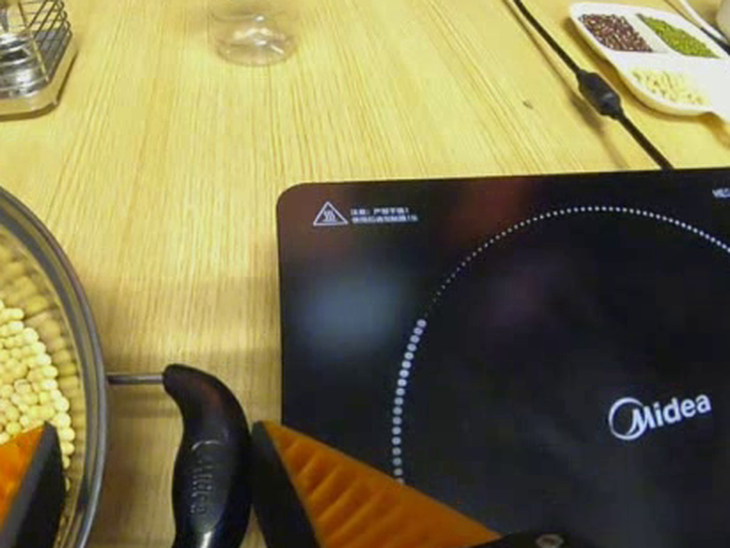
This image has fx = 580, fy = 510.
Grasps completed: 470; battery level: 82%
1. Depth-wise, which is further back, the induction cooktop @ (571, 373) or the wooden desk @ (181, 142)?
wooden desk
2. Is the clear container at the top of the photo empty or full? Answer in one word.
empty
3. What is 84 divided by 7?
twelve
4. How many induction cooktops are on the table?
just one
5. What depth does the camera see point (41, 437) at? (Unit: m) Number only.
0.128
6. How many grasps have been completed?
470 grasps have been completed.
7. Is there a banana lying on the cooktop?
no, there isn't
